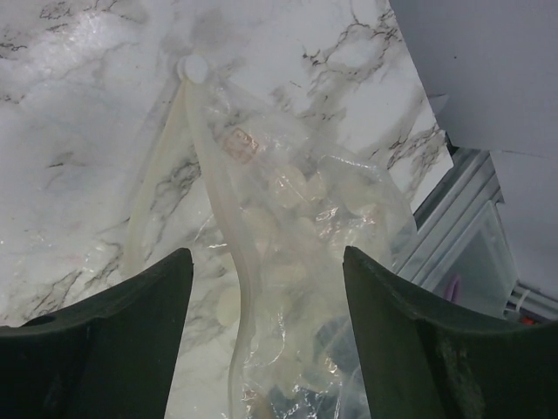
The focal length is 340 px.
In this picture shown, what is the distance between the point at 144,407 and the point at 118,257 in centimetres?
13.8

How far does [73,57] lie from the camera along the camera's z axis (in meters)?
0.175

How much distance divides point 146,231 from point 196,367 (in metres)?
0.122

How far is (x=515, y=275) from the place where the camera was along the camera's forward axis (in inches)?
20.79

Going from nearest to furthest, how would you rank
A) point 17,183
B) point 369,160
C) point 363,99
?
point 17,183 → point 363,99 → point 369,160

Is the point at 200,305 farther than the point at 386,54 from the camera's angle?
No

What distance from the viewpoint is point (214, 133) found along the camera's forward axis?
225mm

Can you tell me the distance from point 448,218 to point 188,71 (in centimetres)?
32.6

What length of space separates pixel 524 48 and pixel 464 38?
46 mm

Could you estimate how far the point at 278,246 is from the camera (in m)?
0.278

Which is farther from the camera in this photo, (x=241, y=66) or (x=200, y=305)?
(x=200, y=305)

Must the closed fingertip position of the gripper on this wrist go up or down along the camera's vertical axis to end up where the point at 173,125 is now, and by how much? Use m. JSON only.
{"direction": "up", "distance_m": 0.073}

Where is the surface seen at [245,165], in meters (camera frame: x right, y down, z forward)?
(-0.025, -0.032, 0.243)

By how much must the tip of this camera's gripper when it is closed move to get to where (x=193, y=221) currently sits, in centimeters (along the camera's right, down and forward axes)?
(-5.4, -1.3, 8.5)

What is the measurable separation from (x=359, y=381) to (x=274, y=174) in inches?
9.03

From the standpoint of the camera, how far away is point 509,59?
27.6cm

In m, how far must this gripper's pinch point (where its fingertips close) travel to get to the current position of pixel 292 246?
0.137

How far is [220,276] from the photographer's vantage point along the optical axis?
25.7 centimetres

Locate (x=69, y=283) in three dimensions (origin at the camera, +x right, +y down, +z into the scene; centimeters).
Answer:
(-12.8, 4.3, 20.4)

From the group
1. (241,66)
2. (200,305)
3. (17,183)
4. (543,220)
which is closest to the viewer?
(17,183)

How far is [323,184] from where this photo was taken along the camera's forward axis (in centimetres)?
28.4

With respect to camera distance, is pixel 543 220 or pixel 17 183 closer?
pixel 17 183

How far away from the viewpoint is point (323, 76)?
0.256 metres

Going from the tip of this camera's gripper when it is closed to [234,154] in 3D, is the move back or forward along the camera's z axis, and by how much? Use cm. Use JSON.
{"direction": "forward", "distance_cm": 8.7}

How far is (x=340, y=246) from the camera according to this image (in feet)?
1.032

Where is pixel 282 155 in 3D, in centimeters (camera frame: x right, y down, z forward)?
(0.1, -4.1, 25.6)

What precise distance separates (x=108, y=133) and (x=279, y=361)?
23.7 cm
